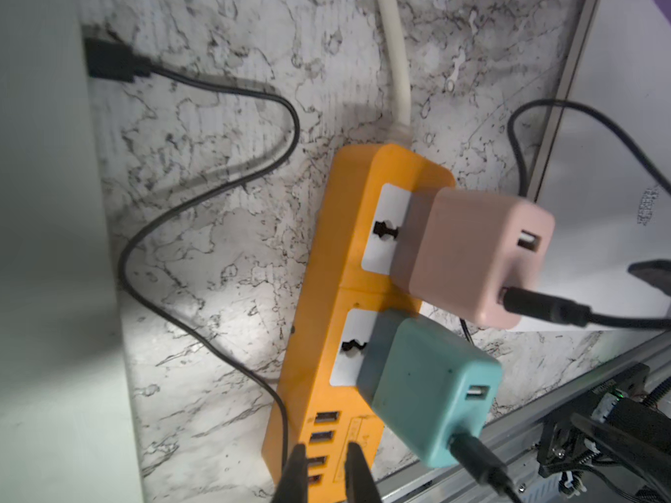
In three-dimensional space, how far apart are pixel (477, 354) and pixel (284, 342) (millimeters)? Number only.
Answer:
84
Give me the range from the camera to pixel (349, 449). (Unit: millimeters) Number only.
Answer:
87
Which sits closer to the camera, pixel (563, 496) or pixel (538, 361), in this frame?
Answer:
pixel (538, 361)
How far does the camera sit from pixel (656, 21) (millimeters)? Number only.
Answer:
231
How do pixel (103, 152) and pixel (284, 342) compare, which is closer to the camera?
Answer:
pixel (103, 152)
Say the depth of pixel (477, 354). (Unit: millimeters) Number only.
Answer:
115
